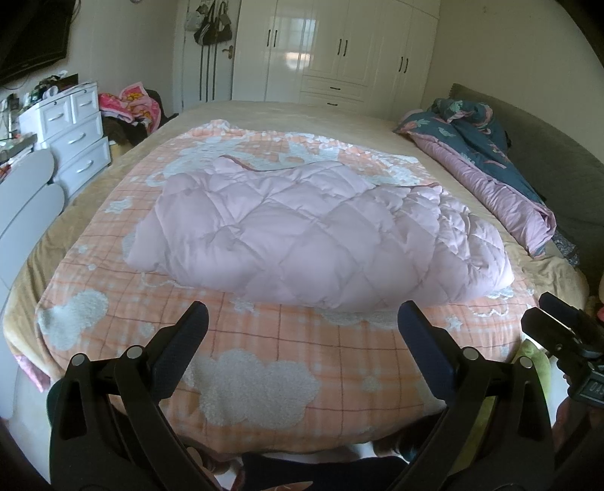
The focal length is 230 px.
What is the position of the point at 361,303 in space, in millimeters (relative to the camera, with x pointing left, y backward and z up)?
(-69, -256, -74)

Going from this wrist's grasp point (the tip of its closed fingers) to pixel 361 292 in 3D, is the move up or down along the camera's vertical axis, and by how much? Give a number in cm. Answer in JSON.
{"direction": "down", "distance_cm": 2.4}

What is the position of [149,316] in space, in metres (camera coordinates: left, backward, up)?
(0.195, -0.240, -0.097)

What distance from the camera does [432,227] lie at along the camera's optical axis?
12.74 inches

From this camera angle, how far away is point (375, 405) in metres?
0.21

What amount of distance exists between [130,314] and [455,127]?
1690mm

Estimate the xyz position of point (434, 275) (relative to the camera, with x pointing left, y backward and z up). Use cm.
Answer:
(-17.1, -26.3, -4.5)

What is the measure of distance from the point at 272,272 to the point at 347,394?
168 millimetres

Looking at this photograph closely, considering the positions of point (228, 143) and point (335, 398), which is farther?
point (228, 143)

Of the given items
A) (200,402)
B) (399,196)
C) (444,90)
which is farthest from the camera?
(444,90)

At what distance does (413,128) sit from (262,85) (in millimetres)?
1906

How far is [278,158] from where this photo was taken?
0.67 meters

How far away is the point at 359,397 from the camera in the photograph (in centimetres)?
22.1

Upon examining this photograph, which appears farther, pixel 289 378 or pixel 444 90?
pixel 444 90

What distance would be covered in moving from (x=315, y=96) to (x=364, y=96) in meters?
0.61

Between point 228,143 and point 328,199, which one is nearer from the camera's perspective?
point 328,199

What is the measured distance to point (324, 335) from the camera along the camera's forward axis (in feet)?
0.90

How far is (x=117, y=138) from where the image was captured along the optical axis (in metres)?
1.09

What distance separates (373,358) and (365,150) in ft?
2.46

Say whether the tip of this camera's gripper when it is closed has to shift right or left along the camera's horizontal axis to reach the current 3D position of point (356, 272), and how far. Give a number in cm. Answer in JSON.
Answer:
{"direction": "right", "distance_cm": 5.9}

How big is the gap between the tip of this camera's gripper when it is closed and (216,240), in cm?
13.3

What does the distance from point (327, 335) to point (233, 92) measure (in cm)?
283.5

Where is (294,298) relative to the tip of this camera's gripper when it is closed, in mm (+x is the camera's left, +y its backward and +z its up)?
(8, -115, -28)

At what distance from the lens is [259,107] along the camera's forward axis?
1.32m

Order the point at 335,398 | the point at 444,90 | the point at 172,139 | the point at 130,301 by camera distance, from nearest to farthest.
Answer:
the point at 335,398 < the point at 130,301 < the point at 172,139 < the point at 444,90

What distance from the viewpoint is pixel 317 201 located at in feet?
0.95

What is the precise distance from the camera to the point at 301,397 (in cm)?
21.4
